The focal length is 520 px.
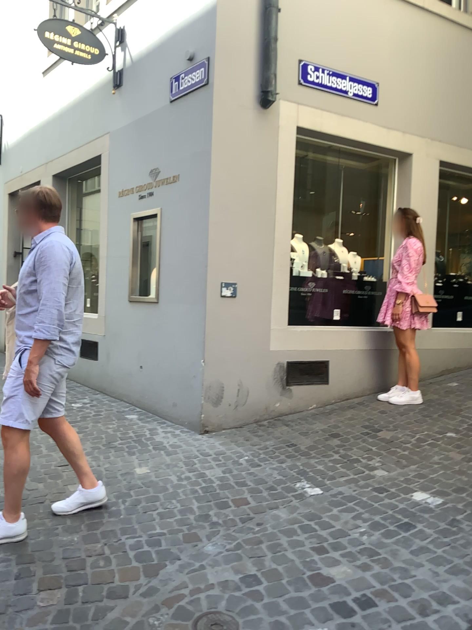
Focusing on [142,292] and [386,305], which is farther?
[142,292]

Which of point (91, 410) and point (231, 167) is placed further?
point (91, 410)

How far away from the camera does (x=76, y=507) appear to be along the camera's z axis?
9.09 ft

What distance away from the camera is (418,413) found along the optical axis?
435cm

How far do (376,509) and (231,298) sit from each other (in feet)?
6.57

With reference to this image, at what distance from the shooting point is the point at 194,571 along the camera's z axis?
2.29 m

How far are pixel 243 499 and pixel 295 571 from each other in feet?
2.48

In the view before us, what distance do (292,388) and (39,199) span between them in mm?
2740

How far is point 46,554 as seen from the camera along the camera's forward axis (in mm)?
2387

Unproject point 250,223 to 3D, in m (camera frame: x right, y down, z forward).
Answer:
(0.11, -0.73, 4.29)

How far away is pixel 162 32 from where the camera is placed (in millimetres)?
4754

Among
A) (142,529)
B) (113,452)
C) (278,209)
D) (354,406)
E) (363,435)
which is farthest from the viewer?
(354,406)

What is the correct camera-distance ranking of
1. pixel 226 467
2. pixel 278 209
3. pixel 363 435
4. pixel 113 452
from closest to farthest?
pixel 226 467, pixel 113 452, pixel 363 435, pixel 278 209

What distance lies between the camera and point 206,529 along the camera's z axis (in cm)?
265

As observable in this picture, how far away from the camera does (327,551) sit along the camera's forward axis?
2.41m

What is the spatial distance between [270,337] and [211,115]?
1.84m

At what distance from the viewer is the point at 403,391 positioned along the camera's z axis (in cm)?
470

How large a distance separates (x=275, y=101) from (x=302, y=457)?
285 centimetres

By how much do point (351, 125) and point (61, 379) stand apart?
350 centimetres

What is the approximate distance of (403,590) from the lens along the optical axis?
82.7 inches

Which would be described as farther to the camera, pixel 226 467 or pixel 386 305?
pixel 386 305

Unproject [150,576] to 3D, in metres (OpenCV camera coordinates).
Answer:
(-0.38, 1.13, 2.26)

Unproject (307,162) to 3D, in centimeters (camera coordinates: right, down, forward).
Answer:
(67, -143, 495)
